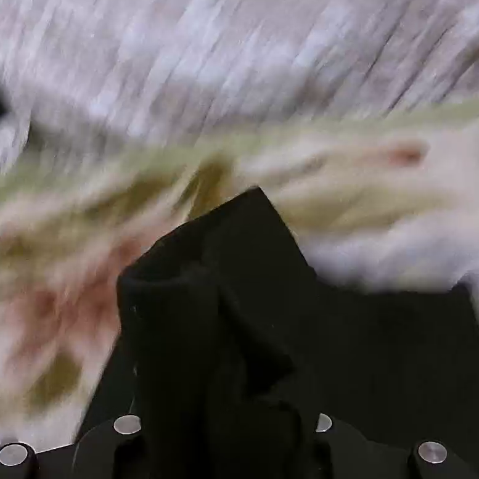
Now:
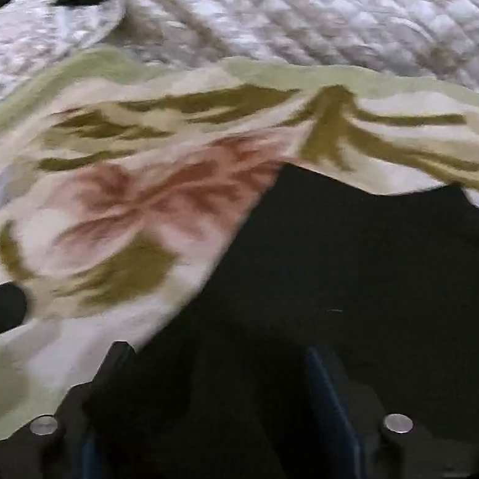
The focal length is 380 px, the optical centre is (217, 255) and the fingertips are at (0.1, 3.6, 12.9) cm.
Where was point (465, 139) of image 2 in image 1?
[324, 186]
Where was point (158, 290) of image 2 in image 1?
[73, 393]
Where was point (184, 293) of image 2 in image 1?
[90, 394]
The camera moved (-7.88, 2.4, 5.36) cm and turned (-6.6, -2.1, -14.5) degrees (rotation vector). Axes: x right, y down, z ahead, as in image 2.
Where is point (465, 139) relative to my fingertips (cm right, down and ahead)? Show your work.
Same point in image 1: (324, 186)
Lens distortion: too large to triangulate
Depth by eye ≈ 24.4 cm
Right of the camera ≈ 19.6 cm
Down from the camera ≈ -9.1 cm
Offset = (right, down, depth) − fingertips = (19.6, -9.1, 24.4) − (0.1, 3.6, 12.9) = (19.5, -12.7, 11.5) cm
Would closing now pinch that exact spot? no
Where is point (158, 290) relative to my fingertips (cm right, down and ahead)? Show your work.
Same point in image 1: (73, 393)
Lens distortion: too large to triangulate
Depth by eye ≈ 20.1 cm
Right of the camera = (x − centre x) × depth / focal length = (158 − 217) × 20.1 / 380 = -3.1 cm
Down from the camera = (y − centre y) × depth / focal length = (290 − 255) × 20.1 / 380 = 1.9 cm
Offset = (right, down, depth) − fingertips = (-3.1, 1.9, 20.1) − (0.1, 3.6, 12.9) = (-3.2, -1.7, 7.2) cm
Would closing now pinch that exact spot? no
